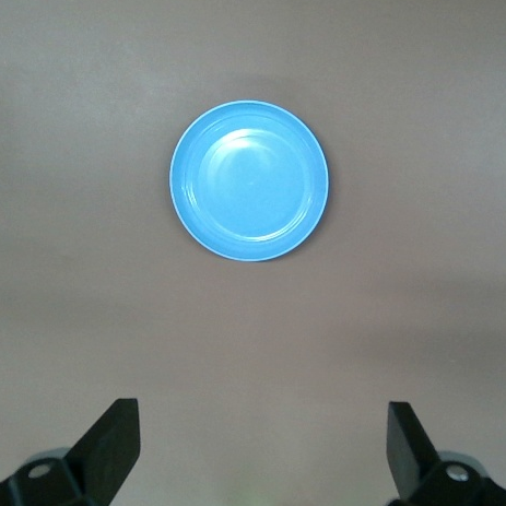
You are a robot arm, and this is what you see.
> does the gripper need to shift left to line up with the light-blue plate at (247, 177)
yes
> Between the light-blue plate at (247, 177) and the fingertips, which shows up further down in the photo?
the fingertips
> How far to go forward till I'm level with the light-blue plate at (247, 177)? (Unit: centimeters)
approximately 39.7 centimeters
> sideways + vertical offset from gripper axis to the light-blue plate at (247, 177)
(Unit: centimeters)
left 4.7 centimeters; up 11.6 centimeters
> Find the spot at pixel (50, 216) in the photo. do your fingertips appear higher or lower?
lower
